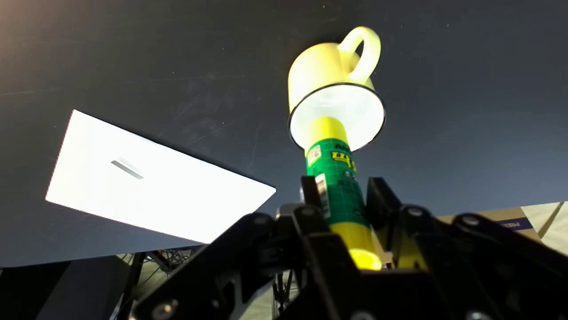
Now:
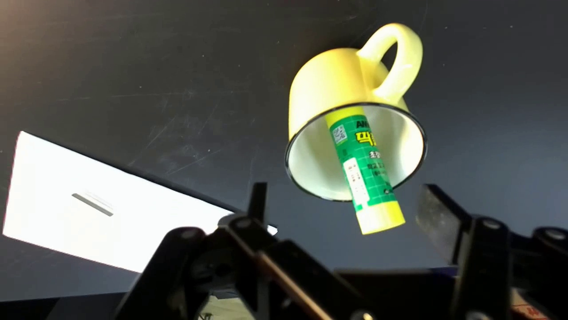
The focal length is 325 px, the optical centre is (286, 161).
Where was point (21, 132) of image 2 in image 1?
[74, 110]
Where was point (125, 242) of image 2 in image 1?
[149, 203]
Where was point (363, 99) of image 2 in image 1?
[342, 80]
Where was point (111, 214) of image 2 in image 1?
[141, 177]
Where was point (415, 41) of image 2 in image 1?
[376, 40]
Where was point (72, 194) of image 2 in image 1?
[111, 161]
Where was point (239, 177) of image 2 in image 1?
[246, 144]
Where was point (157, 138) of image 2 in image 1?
[182, 114]
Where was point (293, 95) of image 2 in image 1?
[291, 77]
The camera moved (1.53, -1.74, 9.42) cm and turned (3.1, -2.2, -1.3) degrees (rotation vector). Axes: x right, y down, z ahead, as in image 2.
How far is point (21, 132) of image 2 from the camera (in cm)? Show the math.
Same point in image 1: (74, 110)
Lens distortion: small
Without the rotation = (74, 110) rotated by (-3.1, 2.2, 1.3) degrees = (94, 124)
Shift in x = 94 − 21 = 73 px
Pixels from centre = 94 − 286 = -192 px
Depth = (focal length × move right − pixels from centre × move ahead) ÷ shift = (325 × 1.53 − (-192) × 9.42) ÷ 73 = (497.25 − (-1808.64)) ÷ 73 = 2305.89 ÷ 73 = 31.6 cm
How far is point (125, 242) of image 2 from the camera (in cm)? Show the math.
Same point in image 1: (149, 203)
Lens distortion: small
Without the rotation = (149, 203) rotated by (-3.1, 2.2, 1.3) degrees = (161, 217)
Shift in x = 161 − 125 = 36 px
Pixels from centre = 161 − 286 = -125 px
Depth = (focal length × move right − pixels from centre × move ahead) ÷ shift = (325 × 1.53 − (-125) × 9.42) ÷ 36 = (497.25 − (-1177.5)) ÷ 36 = 1674.75 ÷ 36 = 46.5 cm
